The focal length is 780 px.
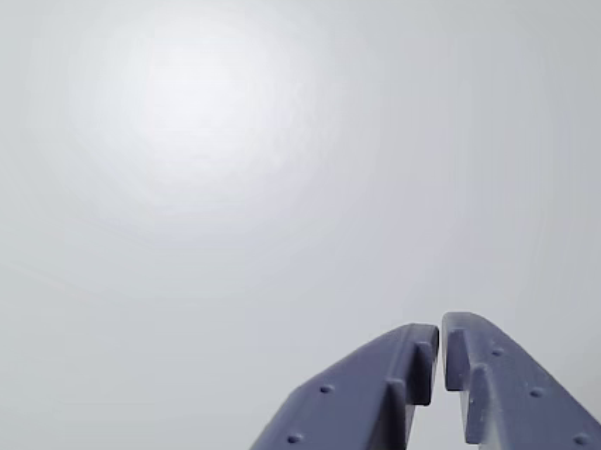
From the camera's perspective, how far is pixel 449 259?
11.31 inches

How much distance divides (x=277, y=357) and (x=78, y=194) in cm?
10.4

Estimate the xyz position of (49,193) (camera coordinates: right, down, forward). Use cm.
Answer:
(-10.6, -1.2, 30.5)

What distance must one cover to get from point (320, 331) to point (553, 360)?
0.09 metres

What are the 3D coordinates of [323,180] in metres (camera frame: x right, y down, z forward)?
(0.009, -0.017, 0.294)

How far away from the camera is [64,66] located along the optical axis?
307 mm

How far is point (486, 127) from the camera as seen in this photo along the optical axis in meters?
0.29

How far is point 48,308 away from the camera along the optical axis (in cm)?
30.4

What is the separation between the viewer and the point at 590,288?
28.0cm

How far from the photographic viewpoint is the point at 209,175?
29.9cm

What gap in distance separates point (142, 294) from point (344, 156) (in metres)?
0.10

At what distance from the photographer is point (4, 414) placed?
0.31 m

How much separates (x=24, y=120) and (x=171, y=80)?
69mm

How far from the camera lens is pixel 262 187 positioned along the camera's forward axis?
296 millimetres

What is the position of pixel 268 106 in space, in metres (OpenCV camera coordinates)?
(-0.013, -0.046, 0.297)

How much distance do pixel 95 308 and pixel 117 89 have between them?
0.09 m

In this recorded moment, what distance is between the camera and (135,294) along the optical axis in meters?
0.30

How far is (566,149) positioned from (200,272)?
0.15 meters
